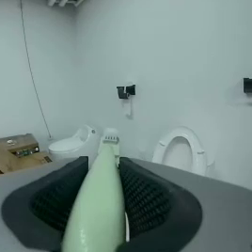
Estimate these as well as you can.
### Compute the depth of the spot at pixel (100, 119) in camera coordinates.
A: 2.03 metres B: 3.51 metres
A: 2.03 metres

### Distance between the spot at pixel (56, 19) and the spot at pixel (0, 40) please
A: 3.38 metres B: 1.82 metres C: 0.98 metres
C: 0.98 metres

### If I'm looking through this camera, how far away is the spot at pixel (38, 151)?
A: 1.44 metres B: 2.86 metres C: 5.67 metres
A: 1.44 metres

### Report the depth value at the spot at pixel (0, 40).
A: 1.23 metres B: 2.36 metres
A: 1.23 metres

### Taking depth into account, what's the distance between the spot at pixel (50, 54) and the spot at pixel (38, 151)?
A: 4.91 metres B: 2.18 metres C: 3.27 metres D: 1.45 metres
D: 1.45 metres

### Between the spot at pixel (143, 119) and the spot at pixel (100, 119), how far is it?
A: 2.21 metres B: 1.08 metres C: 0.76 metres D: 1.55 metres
C: 0.76 metres

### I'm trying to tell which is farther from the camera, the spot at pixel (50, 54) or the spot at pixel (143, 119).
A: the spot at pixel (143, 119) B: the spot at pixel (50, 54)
B: the spot at pixel (50, 54)

